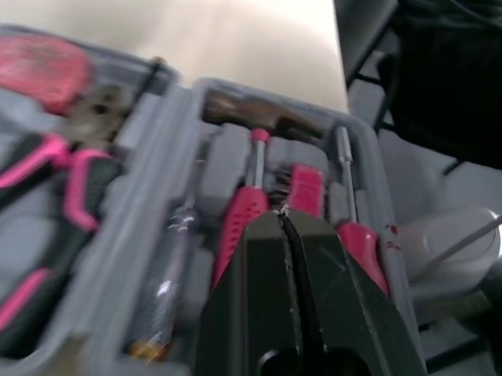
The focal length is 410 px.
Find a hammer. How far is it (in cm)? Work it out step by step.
Pixel: (255, 112)
Endpoints: (205, 104), (323, 128)
Size in the image = √((323 - 205)² + (128 - 104)²) = 120 px
True size ≈ 7.4 cm
Distance = focal length × true size / size in the image = 410 × 7.4 / 120 = 25.3 cm
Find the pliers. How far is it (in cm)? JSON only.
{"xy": [78, 151], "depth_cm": 18.8}
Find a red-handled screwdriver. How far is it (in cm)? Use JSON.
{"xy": [359, 239], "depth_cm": 18.4}
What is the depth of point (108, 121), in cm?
21.1
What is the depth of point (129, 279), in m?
0.15
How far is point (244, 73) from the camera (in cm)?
31.8
